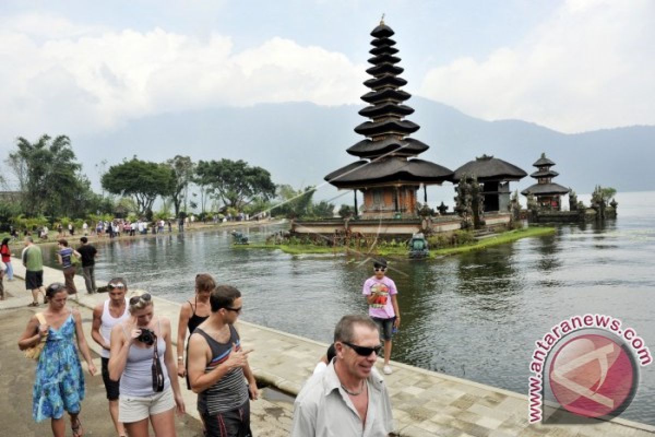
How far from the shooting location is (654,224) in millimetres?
38531

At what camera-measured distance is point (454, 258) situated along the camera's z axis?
20.2 metres

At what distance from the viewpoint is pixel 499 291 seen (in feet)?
40.7

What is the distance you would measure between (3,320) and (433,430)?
35.8ft

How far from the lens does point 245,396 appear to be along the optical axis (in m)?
3.61

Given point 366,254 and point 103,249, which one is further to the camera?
point 103,249

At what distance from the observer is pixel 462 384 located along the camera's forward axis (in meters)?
5.92

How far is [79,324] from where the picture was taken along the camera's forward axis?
4.78 m

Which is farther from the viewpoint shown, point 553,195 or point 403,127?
point 553,195

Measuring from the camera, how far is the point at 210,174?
79625mm

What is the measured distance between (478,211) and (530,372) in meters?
24.7

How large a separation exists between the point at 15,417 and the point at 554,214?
45289 millimetres

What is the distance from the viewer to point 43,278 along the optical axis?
17.3m

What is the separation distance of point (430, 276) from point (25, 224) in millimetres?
46692

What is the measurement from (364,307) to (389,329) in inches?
181

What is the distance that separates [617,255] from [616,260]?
165 centimetres

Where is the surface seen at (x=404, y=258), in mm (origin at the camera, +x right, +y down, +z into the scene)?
(3571, 1855, 20500)

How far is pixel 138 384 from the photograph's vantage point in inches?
151

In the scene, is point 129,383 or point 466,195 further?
point 466,195

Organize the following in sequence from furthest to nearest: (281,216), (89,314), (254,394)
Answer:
(281,216) → (89,314) → (254,394)

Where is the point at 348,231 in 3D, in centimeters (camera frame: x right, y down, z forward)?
(128, 78, 2706)

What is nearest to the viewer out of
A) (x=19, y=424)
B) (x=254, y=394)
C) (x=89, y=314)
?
(x=254, y=394)

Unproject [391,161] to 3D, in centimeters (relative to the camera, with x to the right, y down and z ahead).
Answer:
(438, -390, 3028)
